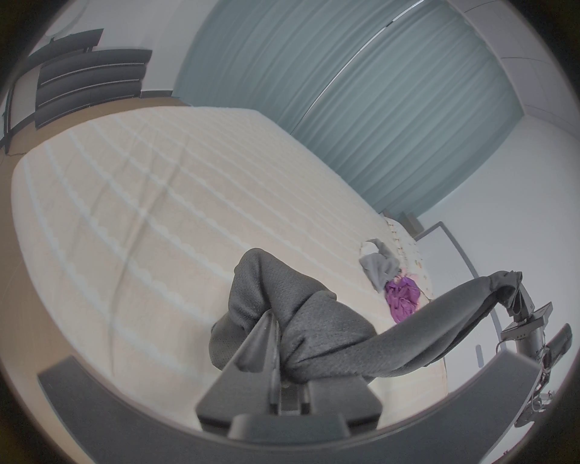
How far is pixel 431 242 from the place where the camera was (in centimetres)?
118.1

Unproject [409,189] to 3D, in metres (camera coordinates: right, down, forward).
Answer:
(1.304, -0.453, 1.416)

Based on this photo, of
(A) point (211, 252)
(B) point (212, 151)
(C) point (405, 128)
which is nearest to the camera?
(A) point (211, 252)

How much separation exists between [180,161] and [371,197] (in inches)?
68.50

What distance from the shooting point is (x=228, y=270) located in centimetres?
25.7

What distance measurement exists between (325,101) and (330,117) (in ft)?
0.50

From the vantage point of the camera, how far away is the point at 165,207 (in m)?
0.24

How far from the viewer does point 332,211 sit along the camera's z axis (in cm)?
67.3

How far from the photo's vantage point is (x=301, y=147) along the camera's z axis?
1.07 metres

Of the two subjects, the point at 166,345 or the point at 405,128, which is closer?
the point at 166,345

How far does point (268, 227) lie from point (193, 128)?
45.6 centimetres

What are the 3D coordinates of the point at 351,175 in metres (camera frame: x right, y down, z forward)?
(0.644, -0.581, 1.504)

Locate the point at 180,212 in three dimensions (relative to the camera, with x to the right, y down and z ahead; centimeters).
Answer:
(-20.4, -3.5, 25.7)

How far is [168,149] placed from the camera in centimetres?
31.5

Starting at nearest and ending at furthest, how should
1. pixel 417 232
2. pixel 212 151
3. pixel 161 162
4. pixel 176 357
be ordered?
pixel 176 357 < pixel 161 162 < pixel 212 151 < pixel 417 232

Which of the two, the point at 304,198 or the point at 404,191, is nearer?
the point at 304,198

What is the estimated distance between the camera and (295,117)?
1.29 metres

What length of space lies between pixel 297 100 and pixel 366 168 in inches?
36.77

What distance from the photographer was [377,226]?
1.02 meters

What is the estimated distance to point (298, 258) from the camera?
37.7 cm

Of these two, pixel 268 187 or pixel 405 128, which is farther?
pixel 405 128

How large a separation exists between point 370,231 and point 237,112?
108.0cm

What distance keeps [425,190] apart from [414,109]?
858mm
